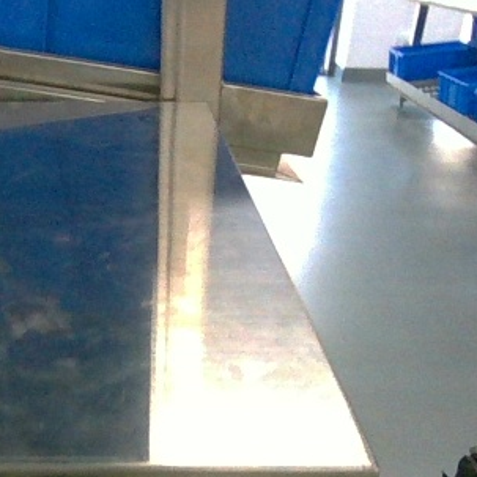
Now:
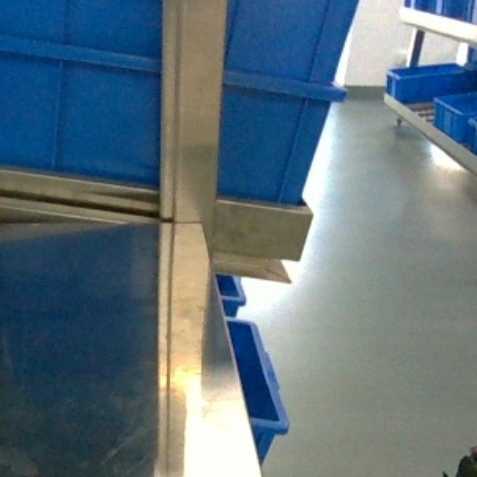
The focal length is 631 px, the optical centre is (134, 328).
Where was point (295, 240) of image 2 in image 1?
[307, 131]
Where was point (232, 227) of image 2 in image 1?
[239, 116]
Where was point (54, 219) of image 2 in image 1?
[44, 100]
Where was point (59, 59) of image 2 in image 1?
out of view
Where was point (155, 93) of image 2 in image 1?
out of view
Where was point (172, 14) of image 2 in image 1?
out of view
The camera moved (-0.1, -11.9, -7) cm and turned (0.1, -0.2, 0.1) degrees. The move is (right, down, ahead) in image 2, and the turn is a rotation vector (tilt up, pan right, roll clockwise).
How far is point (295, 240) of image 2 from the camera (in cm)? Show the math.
In image 1: (307, 131)
Lens distortion: small
Without the rotation = (307, 131) rotated by (-0.1, 0.2, -0.1) degrees = (309, 132)
Shift in y = 132 − 240 = -108 px
Pixels from centre = 132 − 328 = -196 px
Depth = (focal length × move down − pixels from centre × move ahead) ÷ shift = (631 × (-11.9) − (-196) × (-7)) ÷ (-108) = (-7508.9 − 1372) ÷ (-108) = -8880.9 ÷ (-108) = 82.2 cm
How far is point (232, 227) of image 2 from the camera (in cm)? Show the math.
In image 1: (239, 116)
Lens distortion: small
Without the rotation = (239, 116) rotated by (-0.1, 0.2, -0.1) degrees = (241, 117)
Shift in y = 117 − 227 = -110 px
Pixels from centre = 117 − 328 = -211 px
Depth = (focal length × move down − pixels from centre × move ahead) ÷ shift = (631 × (-11.9) − (-211) × (-7)) ÷ (-110) = (-7508.9 − 1477) ÷ (-110) = -8985.9 ÷ (-110) = 81.7 cm
